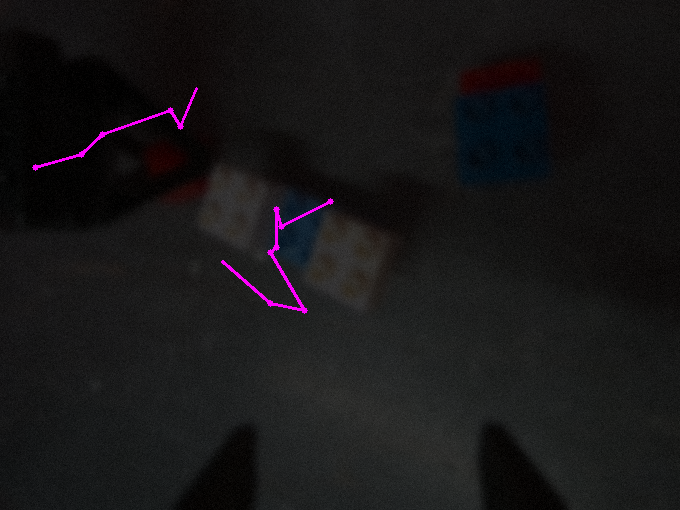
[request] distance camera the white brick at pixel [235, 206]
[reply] roughly 0.196 meters
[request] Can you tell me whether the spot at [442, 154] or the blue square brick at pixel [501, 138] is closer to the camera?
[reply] the blue square brick at pixel [501, 138]
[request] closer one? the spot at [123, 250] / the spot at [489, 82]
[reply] the spot at [489, 82]
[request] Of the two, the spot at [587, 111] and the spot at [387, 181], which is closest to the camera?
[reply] the spot at [587, 111]
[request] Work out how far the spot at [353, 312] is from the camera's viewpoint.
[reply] roughly 0.214 meters
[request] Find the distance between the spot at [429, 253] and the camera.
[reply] roughly 0.196 meters
